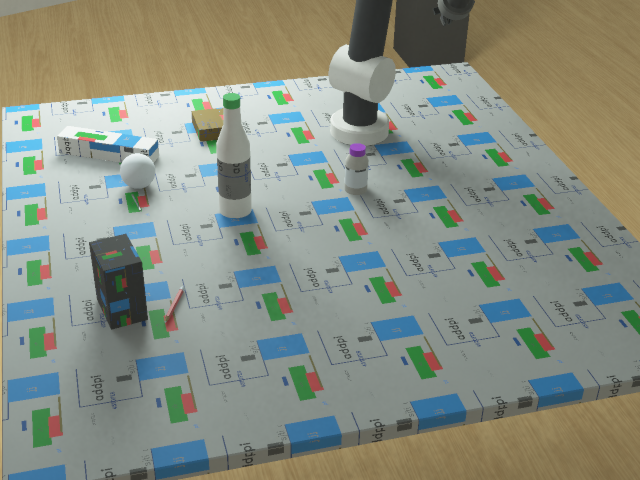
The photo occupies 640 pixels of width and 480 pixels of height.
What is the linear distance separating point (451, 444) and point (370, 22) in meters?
1.087

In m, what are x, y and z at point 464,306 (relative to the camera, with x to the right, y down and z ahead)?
(0.235, 0.108, 1.561)

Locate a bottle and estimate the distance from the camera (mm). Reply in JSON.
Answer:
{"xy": [233, 162], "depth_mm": 1698}

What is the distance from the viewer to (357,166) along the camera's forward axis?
1803 millimetres

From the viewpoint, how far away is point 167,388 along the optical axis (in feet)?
4.558

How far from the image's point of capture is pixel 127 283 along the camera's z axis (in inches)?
57.54

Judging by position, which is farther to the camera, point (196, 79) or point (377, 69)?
point (196, 79)

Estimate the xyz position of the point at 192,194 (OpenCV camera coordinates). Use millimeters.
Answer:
(-243, -87, 1829)

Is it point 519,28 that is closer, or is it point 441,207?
point 441,207

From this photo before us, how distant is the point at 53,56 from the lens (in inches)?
168.38

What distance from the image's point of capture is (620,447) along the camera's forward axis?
2393 millimetres

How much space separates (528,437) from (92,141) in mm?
1299

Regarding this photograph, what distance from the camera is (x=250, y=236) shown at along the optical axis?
1716mm

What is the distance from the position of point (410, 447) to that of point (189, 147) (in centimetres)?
94.8

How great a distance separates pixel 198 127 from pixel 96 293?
1.844 feet

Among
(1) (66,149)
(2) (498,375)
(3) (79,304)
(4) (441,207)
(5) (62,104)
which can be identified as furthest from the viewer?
(5) (62,104)

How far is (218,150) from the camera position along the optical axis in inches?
66.89

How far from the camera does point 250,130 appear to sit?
204.7cm
